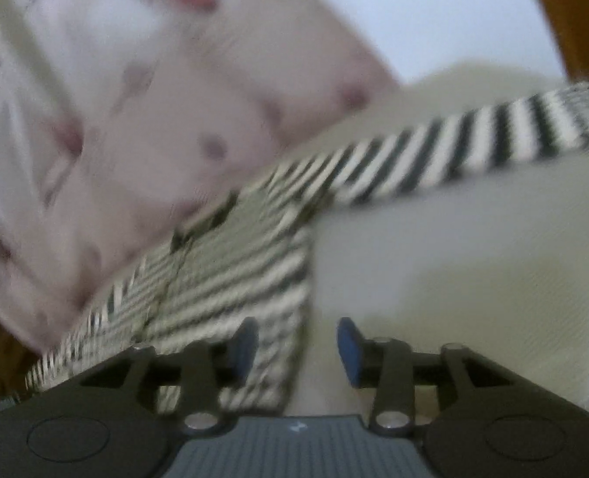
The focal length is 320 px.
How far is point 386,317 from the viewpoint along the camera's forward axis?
16.9 centimetres

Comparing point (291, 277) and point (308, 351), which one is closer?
point (308, 351)

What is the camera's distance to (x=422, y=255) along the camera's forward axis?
0.617ft

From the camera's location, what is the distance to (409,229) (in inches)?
8.47

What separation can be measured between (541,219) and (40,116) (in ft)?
2.867

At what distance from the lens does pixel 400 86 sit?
551 mm

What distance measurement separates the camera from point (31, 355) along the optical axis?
38.09 inches

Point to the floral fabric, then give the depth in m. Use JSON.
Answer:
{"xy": [126, 109], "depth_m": 0.606}

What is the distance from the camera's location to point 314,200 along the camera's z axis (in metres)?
0.348

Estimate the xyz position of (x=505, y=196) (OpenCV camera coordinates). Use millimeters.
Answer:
(134, -28, 174)

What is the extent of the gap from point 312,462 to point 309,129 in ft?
2.037

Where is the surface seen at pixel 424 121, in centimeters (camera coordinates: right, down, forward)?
(15.3, -13.9, 34.3)

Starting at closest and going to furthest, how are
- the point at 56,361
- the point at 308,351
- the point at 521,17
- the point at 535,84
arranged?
1. the point at 308,351
2. the point at 535,84
3. the point at 521,17
4. the point at 56,361

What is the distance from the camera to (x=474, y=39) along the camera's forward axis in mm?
477

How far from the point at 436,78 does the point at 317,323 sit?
1.568 ft

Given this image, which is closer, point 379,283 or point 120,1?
point 379,283

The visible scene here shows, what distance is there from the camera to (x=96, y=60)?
0.534 meters

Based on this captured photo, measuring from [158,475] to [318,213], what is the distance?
0.294 m
